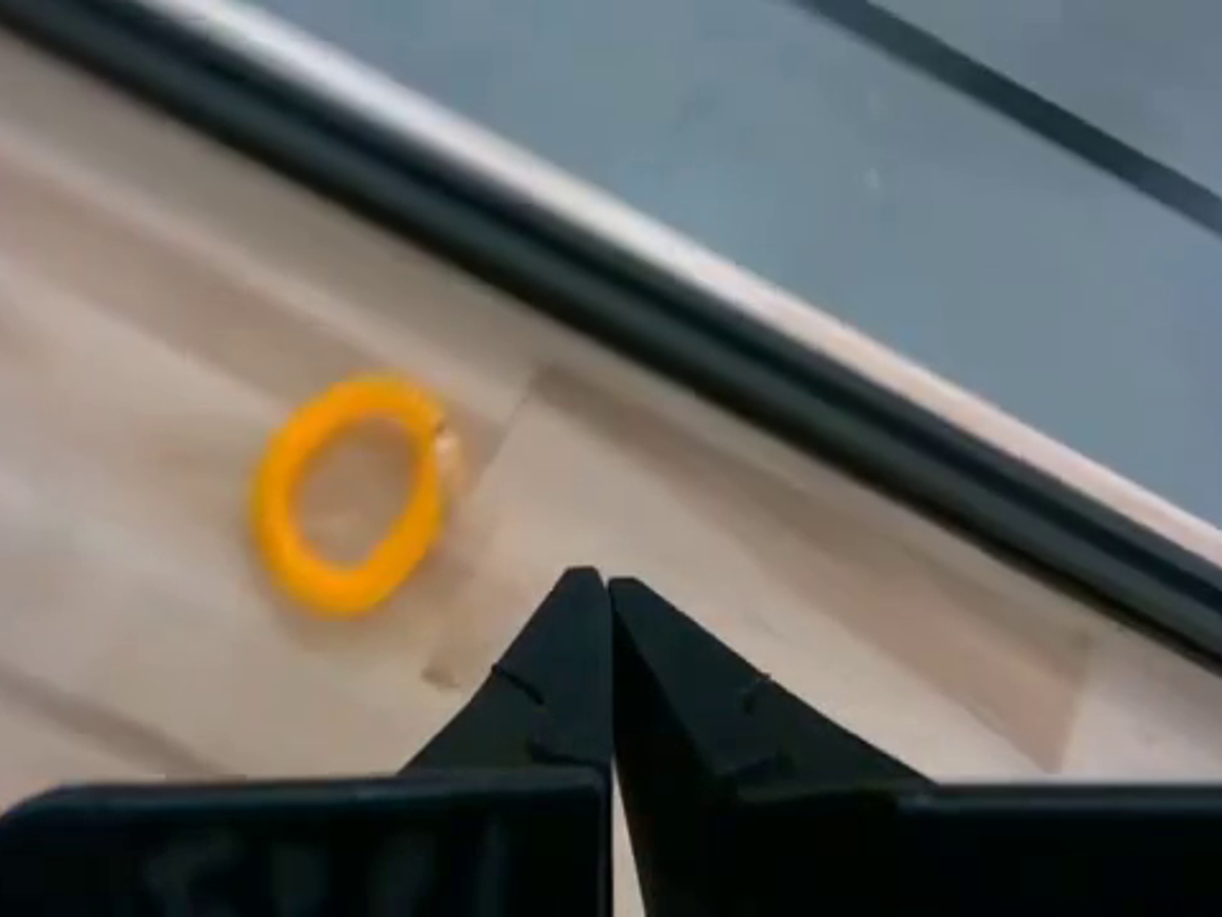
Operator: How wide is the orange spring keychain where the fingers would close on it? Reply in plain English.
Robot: 6.8 centimeters, roughly.
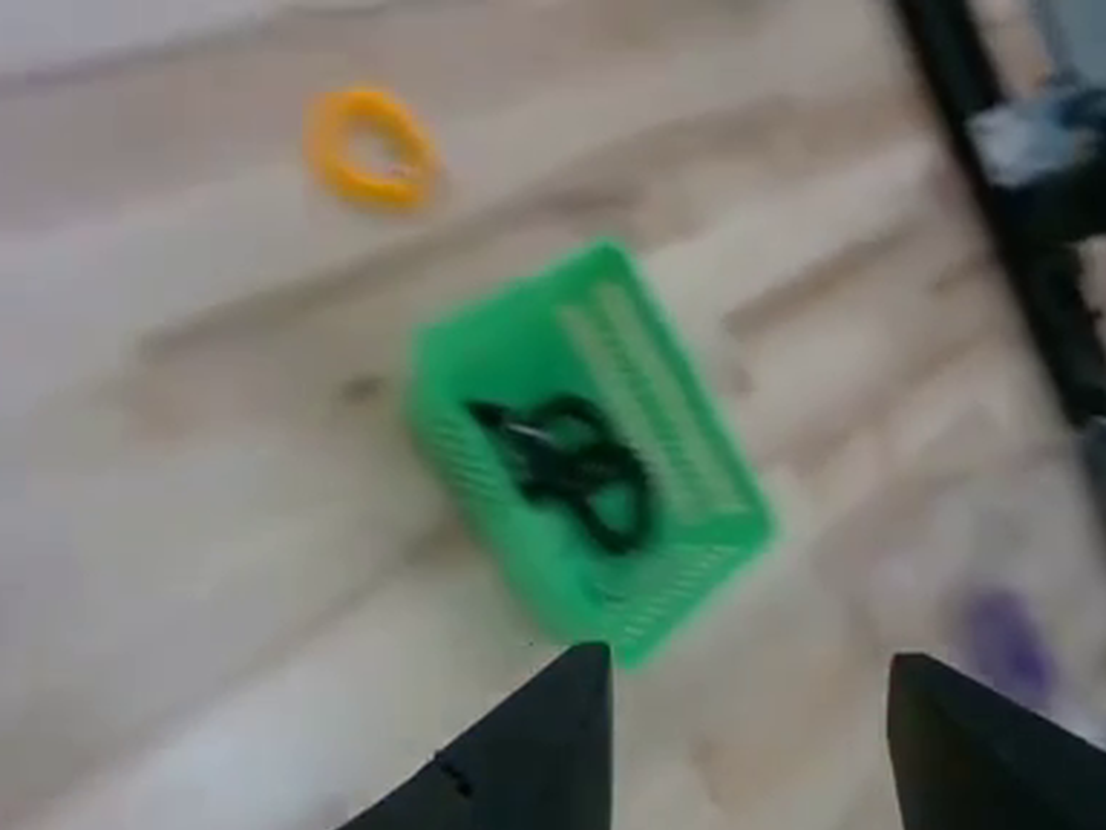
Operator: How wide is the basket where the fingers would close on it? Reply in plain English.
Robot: 11.9 centimeters, roughly.
